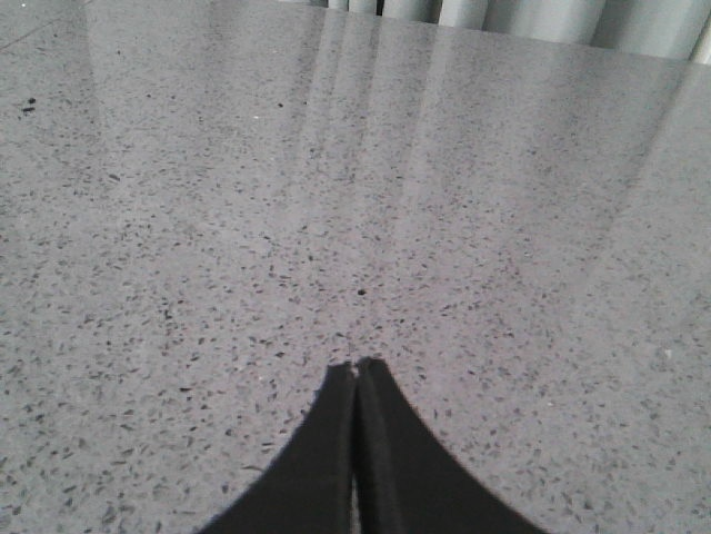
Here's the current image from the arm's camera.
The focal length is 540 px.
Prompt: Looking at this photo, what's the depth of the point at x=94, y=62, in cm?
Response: 35.3 cm

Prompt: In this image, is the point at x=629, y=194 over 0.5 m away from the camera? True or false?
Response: false

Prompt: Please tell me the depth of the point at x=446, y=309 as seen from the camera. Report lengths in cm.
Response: 20.8 cm

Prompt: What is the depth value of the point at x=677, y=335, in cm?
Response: 21.4 cm

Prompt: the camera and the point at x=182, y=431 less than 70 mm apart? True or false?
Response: false

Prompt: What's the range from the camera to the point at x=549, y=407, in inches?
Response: 7.0 in

